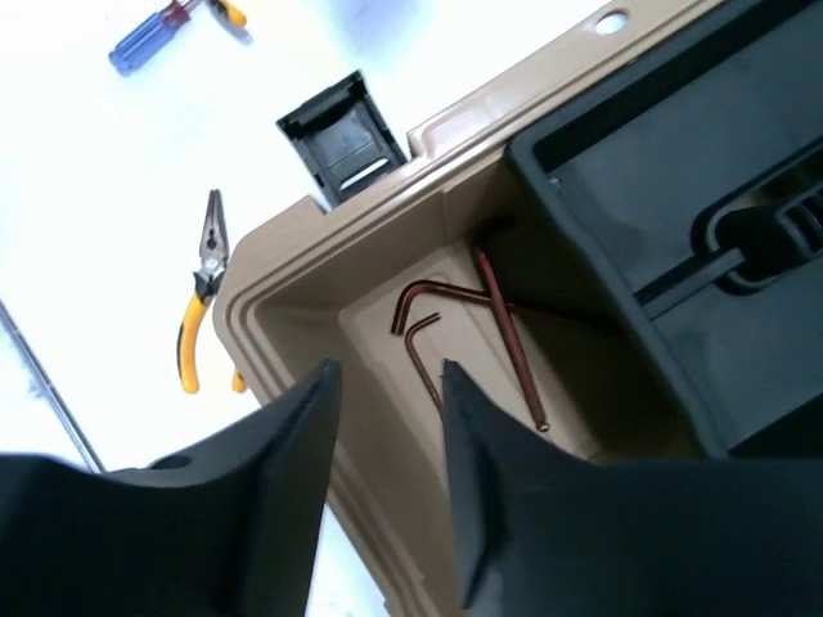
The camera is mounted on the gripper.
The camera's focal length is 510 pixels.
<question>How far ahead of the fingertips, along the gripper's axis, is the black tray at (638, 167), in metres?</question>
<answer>The black tray at (638, 167) is 0.145 metres ahead.</answer>
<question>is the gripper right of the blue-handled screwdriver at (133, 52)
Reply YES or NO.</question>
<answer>YES</answer>
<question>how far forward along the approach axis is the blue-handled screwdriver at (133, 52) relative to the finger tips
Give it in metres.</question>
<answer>0.339 metres more.</answer>
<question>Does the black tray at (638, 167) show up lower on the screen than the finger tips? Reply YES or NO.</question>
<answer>NO.</answer>
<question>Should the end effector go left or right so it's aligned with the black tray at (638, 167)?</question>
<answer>Easy: right.</answer>
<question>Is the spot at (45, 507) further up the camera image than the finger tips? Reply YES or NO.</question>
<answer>NO.</answer>
